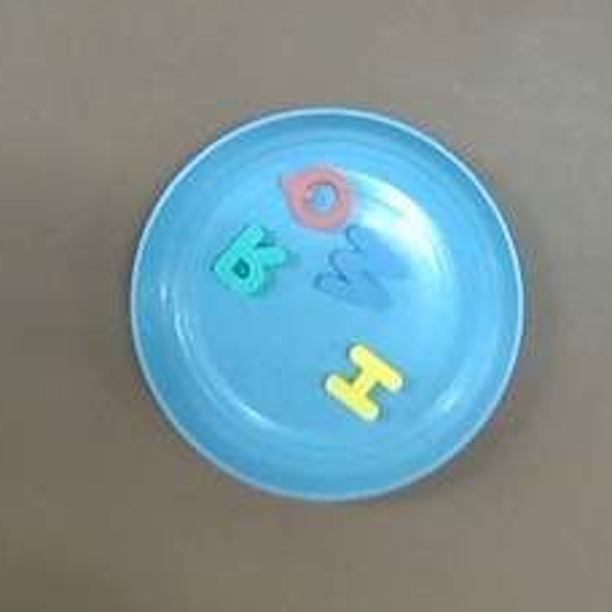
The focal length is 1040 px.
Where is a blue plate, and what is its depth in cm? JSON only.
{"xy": [326, 272], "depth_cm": 53.4}
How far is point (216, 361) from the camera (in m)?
0.540
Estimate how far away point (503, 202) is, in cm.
53.3
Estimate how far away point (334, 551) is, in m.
0.549
